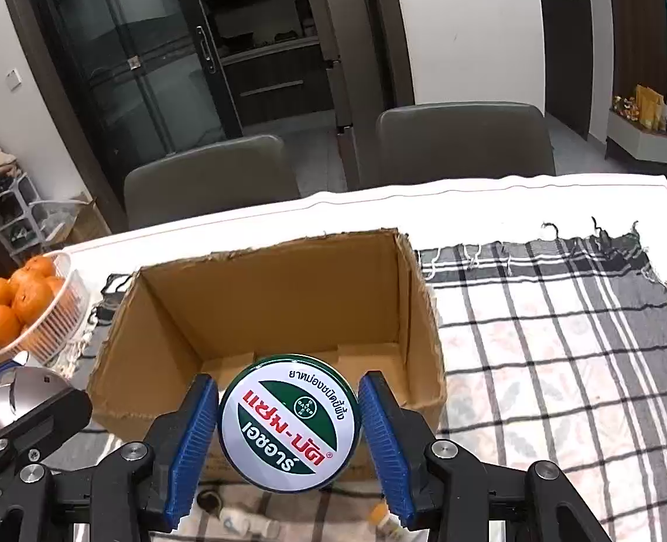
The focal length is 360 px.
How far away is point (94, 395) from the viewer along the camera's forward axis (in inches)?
7.87

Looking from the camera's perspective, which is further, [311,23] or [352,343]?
[311,23]

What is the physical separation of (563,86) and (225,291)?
134.02 inches

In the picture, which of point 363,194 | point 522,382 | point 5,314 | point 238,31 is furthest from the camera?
point 238,31

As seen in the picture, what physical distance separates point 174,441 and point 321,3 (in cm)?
161.5

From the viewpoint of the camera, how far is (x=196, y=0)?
103.0cm

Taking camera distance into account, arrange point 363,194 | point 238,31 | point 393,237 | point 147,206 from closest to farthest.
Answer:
point 393,237, point 363,194, point 147,206, point 238,31

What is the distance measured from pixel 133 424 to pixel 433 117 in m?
0.66

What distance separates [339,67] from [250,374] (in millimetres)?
1588

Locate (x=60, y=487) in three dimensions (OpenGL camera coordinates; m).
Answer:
(-0.064, -0.052, -0.056)

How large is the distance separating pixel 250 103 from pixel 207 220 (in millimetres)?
2884

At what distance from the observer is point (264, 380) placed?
112 mm

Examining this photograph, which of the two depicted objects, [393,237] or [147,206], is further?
[147,206]

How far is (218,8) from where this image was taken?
8.766ft

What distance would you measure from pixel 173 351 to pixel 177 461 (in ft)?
0.93

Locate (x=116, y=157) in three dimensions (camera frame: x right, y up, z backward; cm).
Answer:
(-105.9, 58.5, -149.9)

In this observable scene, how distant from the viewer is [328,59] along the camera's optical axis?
1383 mm

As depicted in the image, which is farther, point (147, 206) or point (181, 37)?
point (181, 37)

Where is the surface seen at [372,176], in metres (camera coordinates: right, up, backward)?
(0.199, 0.471, -1.761)

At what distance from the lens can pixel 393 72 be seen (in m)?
1.20

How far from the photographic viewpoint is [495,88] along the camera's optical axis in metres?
1.21

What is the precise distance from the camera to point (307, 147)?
263.6 cm

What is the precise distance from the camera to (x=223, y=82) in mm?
1288
